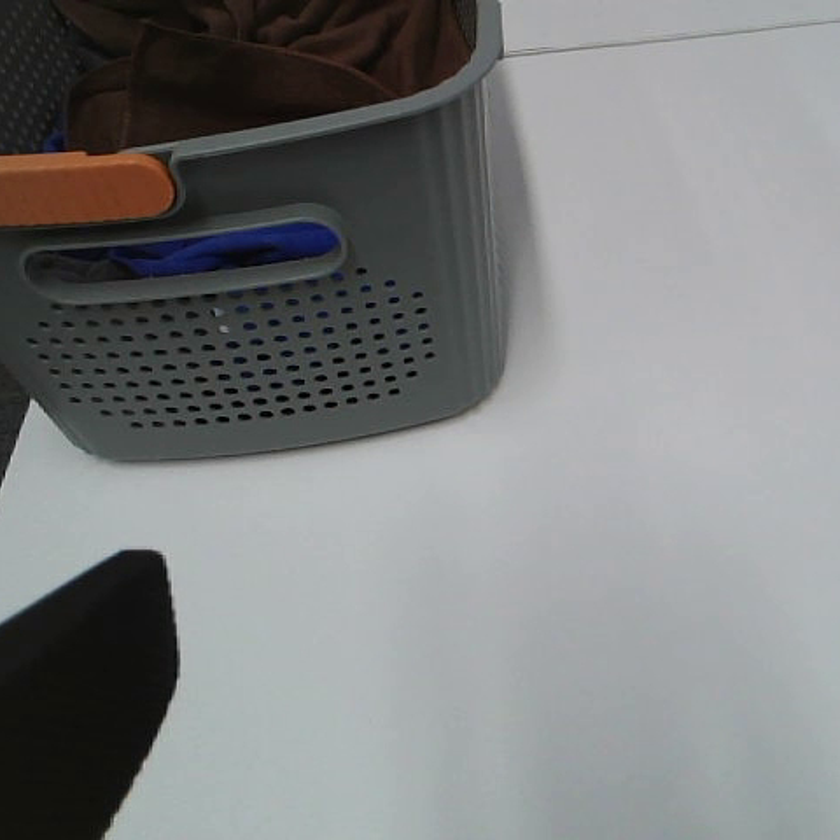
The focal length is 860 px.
> Give me the in-plane correction for aiming the gripper at the orange grip at (69, 189). In centimetres, please. Return JSON. Use signs: + is left and up.
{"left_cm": 15.1, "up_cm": 2.8}
> Along the gripper's forward direction, how far do the fingertips have left to the orange grip at (69, 189)? In centimetres, please. Return JSON.
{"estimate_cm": 20.2}
